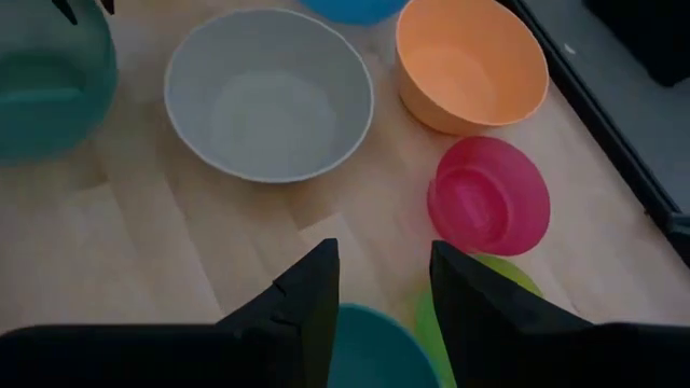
Q1. What about the teal bowl at <371, 350>, within 40 centimetres of the jaw tips? Answer yes or no.
A1. Yes.

